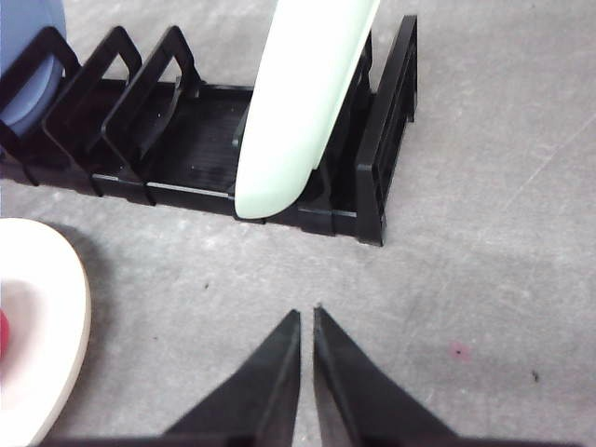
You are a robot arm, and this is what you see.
Pixel column 340, row 16 nearer to the lens than pixel column 131, row 221? Yes
I want the one farther from the camera, pixel column 227, row 261 or pixel column 418, row 309. Pixel column 227, row 261
Which lies at a shorter distance from the camera: pixel column 38, row 63 or pixel column 426, row 383? Pixel column 426, row 383
What's the range from the camera to pixel column 59, row 75? About 0.38 m
